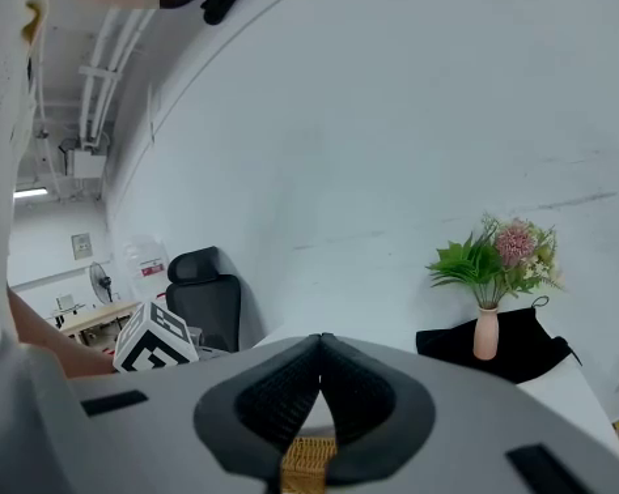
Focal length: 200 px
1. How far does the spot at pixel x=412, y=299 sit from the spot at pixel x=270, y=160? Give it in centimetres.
Estimated: 64.9 cm.
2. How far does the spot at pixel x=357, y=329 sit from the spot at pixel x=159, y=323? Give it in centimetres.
Estimated: 57.4 cm.
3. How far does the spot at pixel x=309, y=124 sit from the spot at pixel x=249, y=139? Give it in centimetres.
Estimated: 27.3 cm.
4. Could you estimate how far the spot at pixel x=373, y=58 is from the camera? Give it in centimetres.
Roughly 40.7 cm.
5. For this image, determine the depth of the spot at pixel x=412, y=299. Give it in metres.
The depth is 0.503 m.
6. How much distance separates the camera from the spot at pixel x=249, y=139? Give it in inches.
Close to 27.4 in.
